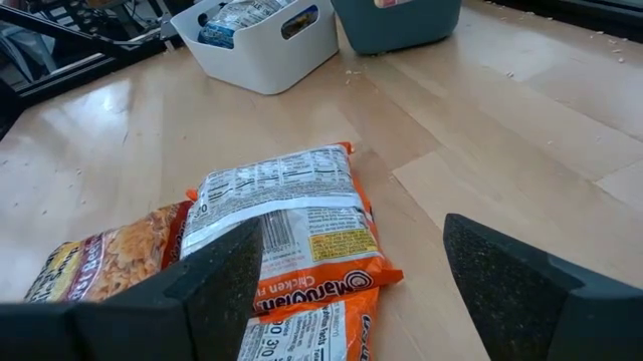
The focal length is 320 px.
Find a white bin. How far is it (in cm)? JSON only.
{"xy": [268, 61], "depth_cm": 33.7}
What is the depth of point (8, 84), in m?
0.559
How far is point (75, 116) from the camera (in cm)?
48.4
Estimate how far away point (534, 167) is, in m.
0.224
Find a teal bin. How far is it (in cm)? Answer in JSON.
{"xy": [385, 29], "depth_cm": 34.9}
